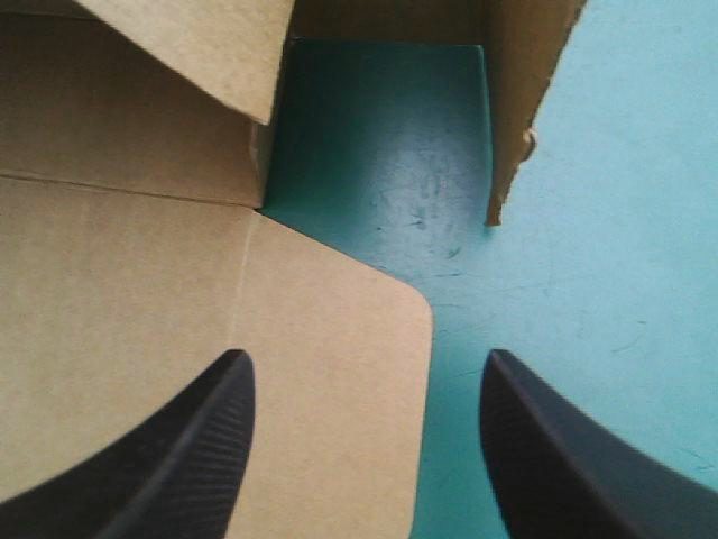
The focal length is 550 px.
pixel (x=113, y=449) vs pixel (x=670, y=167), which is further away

Pixel (x=670, y=167).

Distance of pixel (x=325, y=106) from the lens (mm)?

294 millimeters.

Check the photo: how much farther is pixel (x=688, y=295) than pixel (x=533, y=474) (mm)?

166 millimeters.

